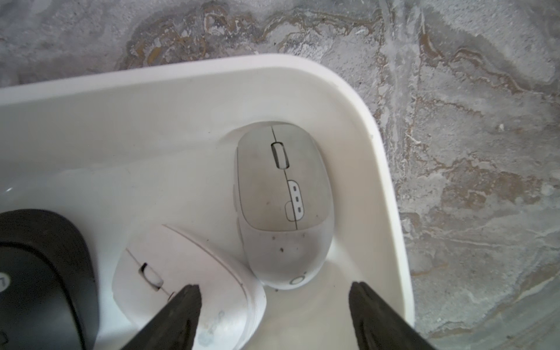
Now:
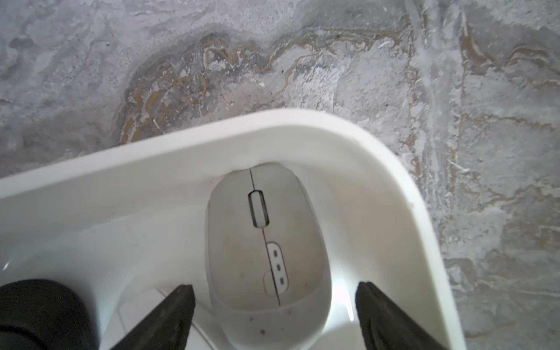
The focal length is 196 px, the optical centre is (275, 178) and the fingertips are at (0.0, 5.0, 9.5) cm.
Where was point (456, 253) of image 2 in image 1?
[408, 208]
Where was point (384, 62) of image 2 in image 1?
[360, 47]
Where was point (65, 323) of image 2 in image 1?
[68, 249]
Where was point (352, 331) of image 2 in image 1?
[338, 270]
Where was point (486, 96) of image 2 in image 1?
[436, 84]
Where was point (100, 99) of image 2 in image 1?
[102, 48]
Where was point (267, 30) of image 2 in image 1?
[263, 5]
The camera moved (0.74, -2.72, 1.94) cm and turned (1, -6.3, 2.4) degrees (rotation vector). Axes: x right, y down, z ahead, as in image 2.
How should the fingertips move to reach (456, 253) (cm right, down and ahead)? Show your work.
Same point in image 1: (408, 208)
Lens distortion: small
Corrected for the turn = (408, 208) rotated by (-1, 6.3, -2.4) degrees = (444, 208)
Shift in y = 208 - 253 = -45 px
Pixels from centre = 208 - 178 = 30 px
Depth = (focal length * move down - pixels from centre * move ahead) / shift = (196 * (-2.72) - 30 * 1.94) / (-45) = (-533.12 - 58.2) / (-45) = -591.32 / (-45) = 13.1 cm
Right of the camera ≈ 12.2 cm
Down from the camera ≈ 4.7 cm
From the fingertips = (right, down, depth) - fingertips = (12.2, 4.7, 13.1) - (0.0, 5.0, 9.5) = (12.2, -0.3, 3.6) cm
Is that point where the fingertips would close? no
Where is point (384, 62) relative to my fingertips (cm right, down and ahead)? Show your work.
Same point in image 1: (360, 47)
Lens distortion: small
Corrected for the turn = (360, 47) rotated by (-1, 6.3, -2.4) degrees = (380, 41)
Shift in y = 41 - 62 = -21 px
Pixels from centre = 41 - 178 = -137 px
Depth = (focal length * move down - pixels from centre * move ahead) / shift = (196 * (-2.72) - (-137) * 1.94) / (-21) = (-533.12 - (-265.78)) / (-21) = -267.34 / (-21) = 12.7 cm
Right of the camera ≈ 7.1 cm
Down from the camera ≈ -7.0 cm
From the fingertips = (right, down, depth) - fingertips = (7.1, -7.0, 12.7) - (0.0, 5.0, 9.5) = (7.1, -12.0, 3.2) cm
Is that point where the fingertips would close? no
